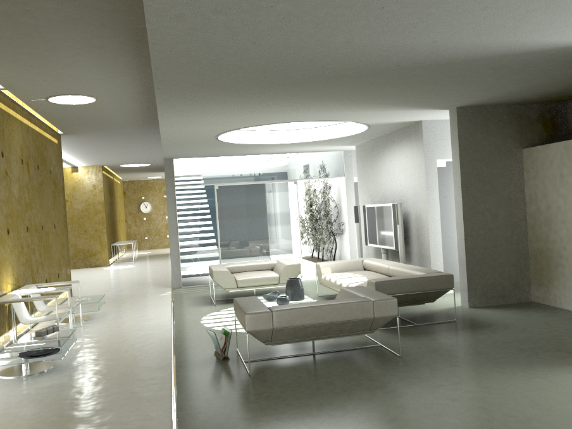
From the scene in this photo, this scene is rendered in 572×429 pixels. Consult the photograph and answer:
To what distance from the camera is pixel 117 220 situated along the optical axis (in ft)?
72.9

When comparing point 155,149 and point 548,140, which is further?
point 155,149

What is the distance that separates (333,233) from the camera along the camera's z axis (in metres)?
13.0

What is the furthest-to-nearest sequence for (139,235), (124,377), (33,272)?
(139,235) > (33,272) > (124,377)

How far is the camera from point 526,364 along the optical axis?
16.1ft

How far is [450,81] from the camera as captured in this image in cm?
584

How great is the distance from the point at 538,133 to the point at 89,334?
264 inches

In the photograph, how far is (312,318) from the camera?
5206 mm

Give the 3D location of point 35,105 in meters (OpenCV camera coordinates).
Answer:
(-3.78, -1.64, 8.48)

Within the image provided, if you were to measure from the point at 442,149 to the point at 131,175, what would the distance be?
17259 millimetres

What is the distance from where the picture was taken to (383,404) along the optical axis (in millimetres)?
4161

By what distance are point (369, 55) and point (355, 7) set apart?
1190mm

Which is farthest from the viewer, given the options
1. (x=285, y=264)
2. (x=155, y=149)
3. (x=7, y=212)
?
(x=155, y=149)

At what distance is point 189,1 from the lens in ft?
10.4

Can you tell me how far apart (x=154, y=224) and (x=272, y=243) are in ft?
50.5

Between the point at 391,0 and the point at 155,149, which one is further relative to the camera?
the point at 155,149

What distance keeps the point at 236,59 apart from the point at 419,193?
16.7 ft

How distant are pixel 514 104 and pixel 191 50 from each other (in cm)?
512

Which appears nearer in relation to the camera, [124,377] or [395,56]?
[395,56]

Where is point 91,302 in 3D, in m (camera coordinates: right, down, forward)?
(-2.88, 1.31, 8.29)

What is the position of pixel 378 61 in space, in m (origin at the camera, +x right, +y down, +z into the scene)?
(0.79, -1.31, 4.81)

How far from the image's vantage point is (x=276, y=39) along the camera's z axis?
3983 mm

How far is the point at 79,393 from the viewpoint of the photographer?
193 inches
